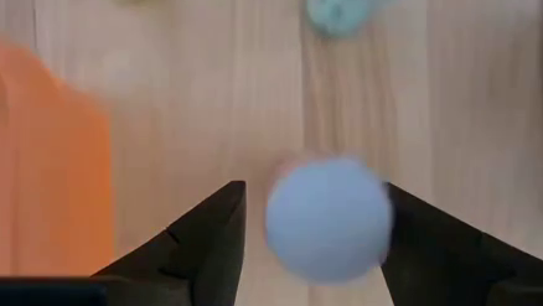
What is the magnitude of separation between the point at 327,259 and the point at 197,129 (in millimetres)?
76

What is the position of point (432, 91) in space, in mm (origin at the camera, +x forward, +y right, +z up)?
(148, 60, 23)

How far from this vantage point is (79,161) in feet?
0.472

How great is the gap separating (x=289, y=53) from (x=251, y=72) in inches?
0.61

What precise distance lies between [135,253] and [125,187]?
82mm

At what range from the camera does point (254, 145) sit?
0.146m

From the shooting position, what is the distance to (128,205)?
0.145 m

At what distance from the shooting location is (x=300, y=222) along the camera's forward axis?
8.8 cm

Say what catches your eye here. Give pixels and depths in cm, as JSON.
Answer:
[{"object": "pink bottle", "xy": [329, 221], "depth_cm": 8.7}, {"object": "tabletop", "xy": [220, 72], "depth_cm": 14.5}]

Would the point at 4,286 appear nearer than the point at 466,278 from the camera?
Yes

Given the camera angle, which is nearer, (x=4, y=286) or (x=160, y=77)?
(x=4, y=286)

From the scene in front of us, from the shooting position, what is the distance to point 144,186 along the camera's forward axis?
0.477ft

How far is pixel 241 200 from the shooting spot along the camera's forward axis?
0.098m

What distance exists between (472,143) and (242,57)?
91 millimetres

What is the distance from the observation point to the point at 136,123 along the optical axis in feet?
0.473

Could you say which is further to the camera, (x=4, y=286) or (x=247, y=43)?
(x=247, y=43)

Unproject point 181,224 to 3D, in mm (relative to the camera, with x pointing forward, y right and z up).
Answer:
(80, -18, -14)

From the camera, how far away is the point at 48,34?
0.142 m
